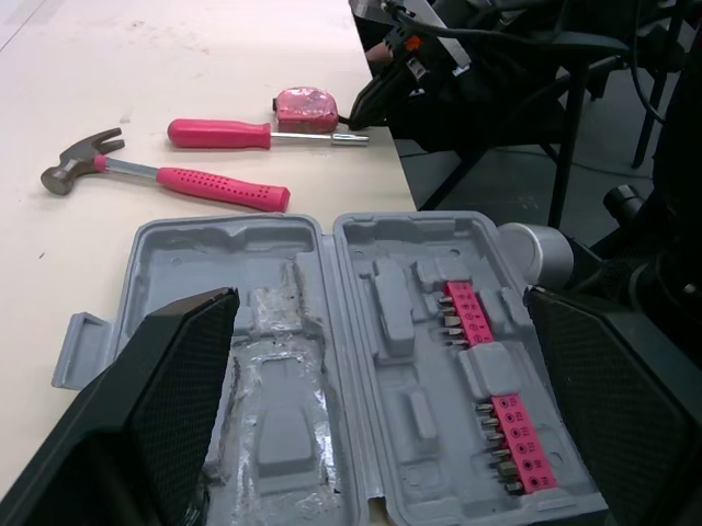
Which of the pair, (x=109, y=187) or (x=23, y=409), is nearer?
(x=23, y=409)

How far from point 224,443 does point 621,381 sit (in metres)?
0.19

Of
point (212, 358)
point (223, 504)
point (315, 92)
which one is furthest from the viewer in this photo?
point (315, 92)

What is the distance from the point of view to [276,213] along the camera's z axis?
300mm

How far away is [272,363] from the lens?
0.24 metres

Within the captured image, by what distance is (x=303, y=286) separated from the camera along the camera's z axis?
274 millimetres

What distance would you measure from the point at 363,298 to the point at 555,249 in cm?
21.9

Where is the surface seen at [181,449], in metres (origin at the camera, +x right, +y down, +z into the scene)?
(-0.027, 0.030, 0.069)

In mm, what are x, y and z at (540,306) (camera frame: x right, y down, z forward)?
(43, 10, 97)

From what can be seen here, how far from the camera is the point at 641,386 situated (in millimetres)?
63

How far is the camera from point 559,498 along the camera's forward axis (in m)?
0.20

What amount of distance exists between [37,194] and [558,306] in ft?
1.22

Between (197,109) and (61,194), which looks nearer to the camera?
(61,194)

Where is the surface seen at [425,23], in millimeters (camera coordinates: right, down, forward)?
(62, -193, 343)

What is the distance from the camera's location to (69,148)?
13.33 inches

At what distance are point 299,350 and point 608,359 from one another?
19.4cm

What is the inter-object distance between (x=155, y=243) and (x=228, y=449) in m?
0.15

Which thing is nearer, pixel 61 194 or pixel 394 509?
pixel 394 509

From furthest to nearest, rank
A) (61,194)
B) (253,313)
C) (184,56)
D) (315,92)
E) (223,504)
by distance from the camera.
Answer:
(184,56) → (315,92) → (61,194) → (253,313) → (223,504)

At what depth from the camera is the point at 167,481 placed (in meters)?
0.07

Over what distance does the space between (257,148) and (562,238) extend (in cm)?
29.5

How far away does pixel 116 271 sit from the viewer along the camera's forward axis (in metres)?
0.28

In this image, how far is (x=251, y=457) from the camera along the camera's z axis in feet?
0.68
